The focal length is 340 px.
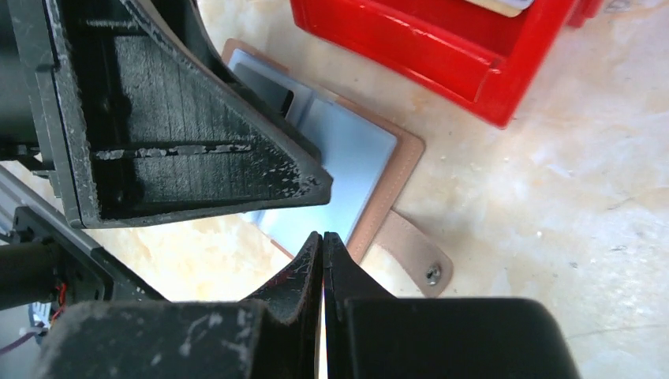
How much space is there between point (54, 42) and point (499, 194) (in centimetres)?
17.8

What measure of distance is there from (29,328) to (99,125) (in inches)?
17.04

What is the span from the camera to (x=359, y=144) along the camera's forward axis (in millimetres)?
190

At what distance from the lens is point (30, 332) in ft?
1.280

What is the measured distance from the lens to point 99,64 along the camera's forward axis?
0.344ft

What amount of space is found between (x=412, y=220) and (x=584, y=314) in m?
0.086

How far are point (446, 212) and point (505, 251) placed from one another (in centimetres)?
3.3

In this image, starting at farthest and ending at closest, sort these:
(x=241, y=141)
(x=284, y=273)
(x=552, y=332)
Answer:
1. (x=241, y=141)
2. (x=284, y=273)
3. (x=552, y=332)

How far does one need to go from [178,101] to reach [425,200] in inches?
4.95

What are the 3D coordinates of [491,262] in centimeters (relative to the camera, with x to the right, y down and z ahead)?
(7.7, 3.5, 16.7)

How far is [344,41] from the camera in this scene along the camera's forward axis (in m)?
0.166

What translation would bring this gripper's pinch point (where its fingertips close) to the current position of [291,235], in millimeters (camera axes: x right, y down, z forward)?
(-24, 8, 74)

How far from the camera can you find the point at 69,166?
102 mm

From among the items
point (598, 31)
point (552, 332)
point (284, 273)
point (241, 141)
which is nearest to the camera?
point (552, 332)

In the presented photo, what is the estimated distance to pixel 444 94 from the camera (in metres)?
0.145

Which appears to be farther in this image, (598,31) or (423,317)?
(598,31)

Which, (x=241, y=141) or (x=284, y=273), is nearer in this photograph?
(x=284, y=273)

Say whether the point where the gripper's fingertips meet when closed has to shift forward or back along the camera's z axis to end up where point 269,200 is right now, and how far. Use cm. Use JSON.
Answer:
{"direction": "back", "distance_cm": 2.0}

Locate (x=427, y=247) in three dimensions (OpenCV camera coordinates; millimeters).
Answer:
(49, 30, 181)

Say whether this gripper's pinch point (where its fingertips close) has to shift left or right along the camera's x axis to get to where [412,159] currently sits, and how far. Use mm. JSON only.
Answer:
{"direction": "right", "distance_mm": 45}

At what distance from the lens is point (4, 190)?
0.433 meters

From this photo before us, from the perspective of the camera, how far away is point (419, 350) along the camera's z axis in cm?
3.1

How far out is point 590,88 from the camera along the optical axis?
0.146m

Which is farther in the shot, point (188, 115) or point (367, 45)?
point (367, 45)

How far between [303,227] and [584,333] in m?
0.153

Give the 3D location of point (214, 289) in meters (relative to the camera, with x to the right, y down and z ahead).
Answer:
(-0.091, 0.074, 0.259)

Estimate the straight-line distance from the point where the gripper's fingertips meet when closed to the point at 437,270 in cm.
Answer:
6.8
